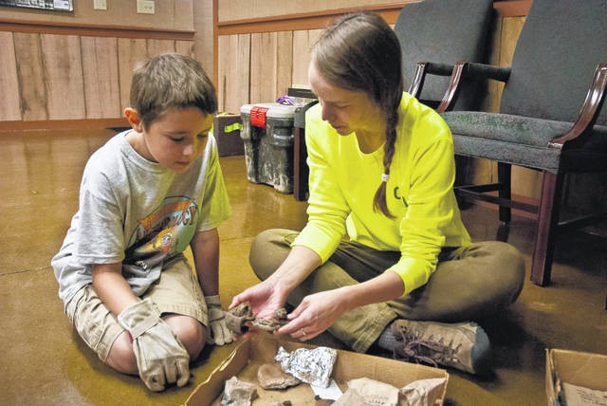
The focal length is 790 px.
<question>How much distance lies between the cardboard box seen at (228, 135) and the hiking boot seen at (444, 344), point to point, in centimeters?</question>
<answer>Around 248.0 cm.</answer>
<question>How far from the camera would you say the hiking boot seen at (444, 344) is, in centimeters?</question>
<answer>Around 193.3 cm.</answer>
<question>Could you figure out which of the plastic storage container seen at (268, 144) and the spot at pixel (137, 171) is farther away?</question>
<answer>The plastic storage container seen at (268, 144).</answer>
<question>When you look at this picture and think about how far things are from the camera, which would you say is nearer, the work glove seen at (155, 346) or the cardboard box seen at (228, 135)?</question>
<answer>The work glove.</answer>
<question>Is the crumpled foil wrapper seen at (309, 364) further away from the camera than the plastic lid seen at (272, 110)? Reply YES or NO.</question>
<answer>NO.</answer>
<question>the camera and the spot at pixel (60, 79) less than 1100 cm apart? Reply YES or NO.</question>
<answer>YES.</answer>
